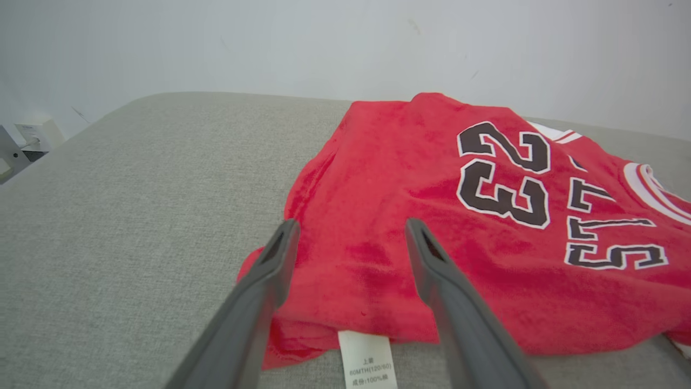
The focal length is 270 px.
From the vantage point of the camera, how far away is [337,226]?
0.191 m

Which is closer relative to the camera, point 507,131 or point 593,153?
point 507,131

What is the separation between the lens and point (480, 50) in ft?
2.031

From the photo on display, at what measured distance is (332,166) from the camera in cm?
23.7

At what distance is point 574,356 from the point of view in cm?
14.4

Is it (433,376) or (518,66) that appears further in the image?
(518,66)

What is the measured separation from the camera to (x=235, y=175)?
0.239 metres

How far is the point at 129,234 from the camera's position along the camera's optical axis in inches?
7.47

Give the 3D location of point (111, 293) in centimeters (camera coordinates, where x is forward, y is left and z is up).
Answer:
(15.8, 14.4, -6.6)

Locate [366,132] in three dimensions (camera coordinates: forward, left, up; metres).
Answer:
(0.267, -0.022, 0.053)

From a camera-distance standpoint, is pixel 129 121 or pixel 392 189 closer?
pixel 392 189

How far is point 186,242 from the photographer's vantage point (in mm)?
186

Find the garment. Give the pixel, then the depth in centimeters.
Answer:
(485, 216), 19.2 centimeters

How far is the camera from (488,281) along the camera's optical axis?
164 mm

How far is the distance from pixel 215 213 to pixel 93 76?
819 millimetres

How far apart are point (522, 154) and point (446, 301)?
8.04 inches

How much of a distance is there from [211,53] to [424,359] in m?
0.747

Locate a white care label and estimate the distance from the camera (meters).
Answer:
[367,359], 0.138 meters

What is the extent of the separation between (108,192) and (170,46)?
1.913 ft
